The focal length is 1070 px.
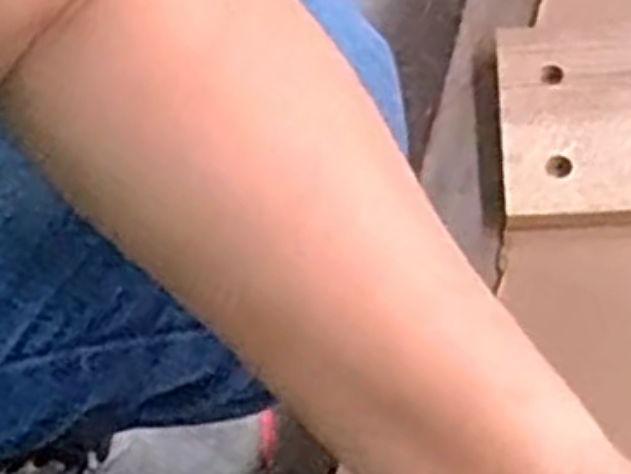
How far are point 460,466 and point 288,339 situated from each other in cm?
5.3

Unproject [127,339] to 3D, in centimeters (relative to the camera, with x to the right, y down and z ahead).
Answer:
(-5.9, 3.3, 36.3)

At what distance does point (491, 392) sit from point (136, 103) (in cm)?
11.0

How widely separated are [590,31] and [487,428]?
41.6 centimetres

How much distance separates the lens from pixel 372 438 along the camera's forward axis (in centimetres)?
26.5

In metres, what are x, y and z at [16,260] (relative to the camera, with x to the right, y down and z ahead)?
(-0.093, 0.007, 0.360)

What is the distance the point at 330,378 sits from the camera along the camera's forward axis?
0.875ft

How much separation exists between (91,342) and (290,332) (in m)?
0.117

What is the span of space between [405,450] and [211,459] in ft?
1.199

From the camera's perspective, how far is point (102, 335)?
1.190 ft

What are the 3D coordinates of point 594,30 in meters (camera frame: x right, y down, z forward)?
(0.163, -0.121, 0.612)

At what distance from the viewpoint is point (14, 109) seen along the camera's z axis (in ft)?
0.988

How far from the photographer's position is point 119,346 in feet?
1.197

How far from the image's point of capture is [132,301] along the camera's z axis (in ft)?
1.174

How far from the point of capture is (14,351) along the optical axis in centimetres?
37.0

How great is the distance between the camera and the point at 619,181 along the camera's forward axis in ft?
1.801

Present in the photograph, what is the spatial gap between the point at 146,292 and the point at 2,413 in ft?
0.252

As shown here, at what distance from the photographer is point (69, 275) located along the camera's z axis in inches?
14.12
